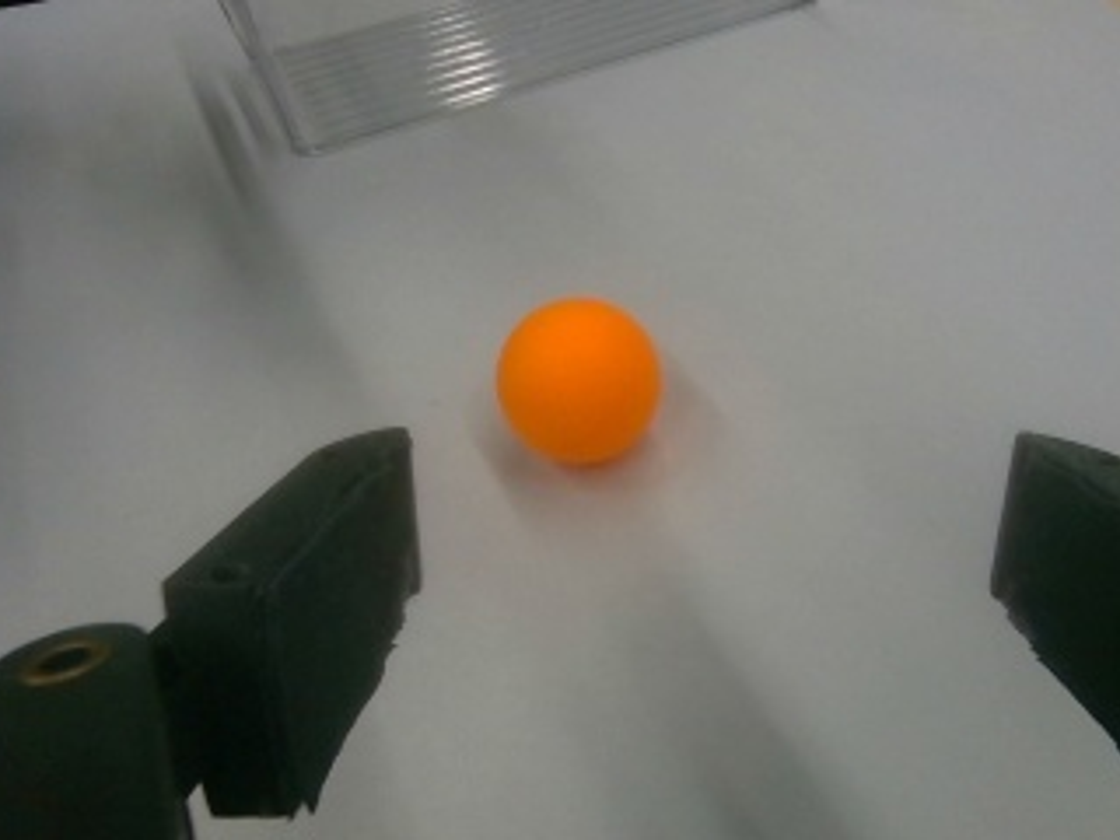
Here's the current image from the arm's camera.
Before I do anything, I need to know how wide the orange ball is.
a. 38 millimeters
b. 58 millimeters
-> a.
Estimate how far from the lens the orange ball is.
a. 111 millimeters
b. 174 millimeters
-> b.
